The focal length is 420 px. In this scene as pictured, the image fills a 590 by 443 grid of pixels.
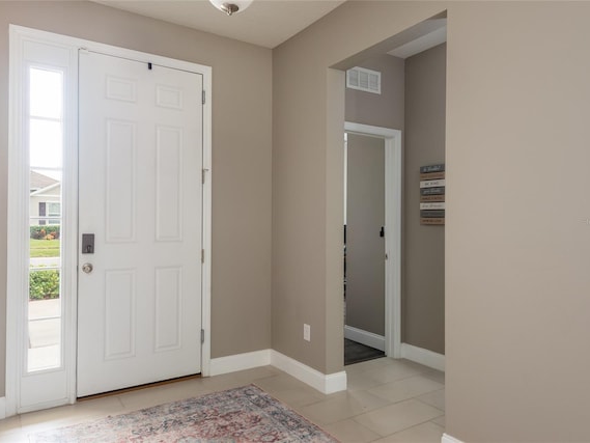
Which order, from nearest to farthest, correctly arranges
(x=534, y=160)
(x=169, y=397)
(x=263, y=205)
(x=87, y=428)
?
(x=534, y=160), (x=87, y=428), (x=169, y=397), (x=263, y=205)

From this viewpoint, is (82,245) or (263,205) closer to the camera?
(82,245)

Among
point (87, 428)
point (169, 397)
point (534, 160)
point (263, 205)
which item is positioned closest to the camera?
point (534, 160)

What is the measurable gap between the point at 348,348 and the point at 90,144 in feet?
10.0

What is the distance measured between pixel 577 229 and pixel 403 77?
9.00 feet

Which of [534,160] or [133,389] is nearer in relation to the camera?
[534,160]

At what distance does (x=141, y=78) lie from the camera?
10.3 ft

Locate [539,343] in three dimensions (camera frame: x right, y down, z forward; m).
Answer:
(1.08, 0.54, 1.86)

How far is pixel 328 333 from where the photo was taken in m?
3.15

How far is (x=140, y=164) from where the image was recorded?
123 inches

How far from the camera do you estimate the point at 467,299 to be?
7.12ft

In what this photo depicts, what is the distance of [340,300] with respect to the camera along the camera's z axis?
3.19 m

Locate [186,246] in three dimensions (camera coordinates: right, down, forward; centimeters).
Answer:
(-87, 20, 333)

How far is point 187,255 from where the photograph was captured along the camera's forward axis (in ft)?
11.0

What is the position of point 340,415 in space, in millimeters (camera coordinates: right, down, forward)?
(297, 1266, 2735)

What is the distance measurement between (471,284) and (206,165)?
220cm

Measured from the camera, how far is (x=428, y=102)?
152 inches

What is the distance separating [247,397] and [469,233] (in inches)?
74.6

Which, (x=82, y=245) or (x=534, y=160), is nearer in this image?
(x=534, y=160)

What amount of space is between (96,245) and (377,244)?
8.62 ft

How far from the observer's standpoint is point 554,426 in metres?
1.81

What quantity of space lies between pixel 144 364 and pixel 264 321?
1.07 m

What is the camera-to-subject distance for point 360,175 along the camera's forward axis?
4.49 metres
